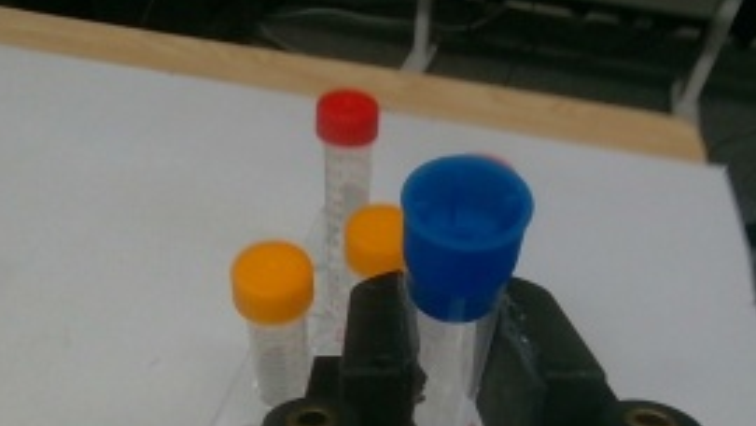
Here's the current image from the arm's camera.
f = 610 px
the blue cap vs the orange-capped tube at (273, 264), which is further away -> The orange-capped tube
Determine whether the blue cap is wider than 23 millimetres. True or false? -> False
